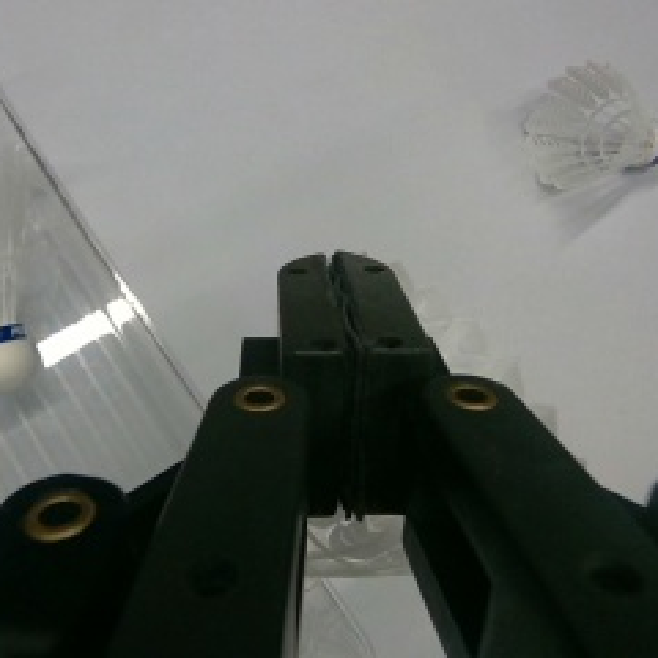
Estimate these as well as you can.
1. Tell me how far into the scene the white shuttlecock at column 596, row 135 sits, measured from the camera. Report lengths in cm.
around 32.9 cm
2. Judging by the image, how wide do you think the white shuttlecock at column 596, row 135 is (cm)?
around 6.0 cm
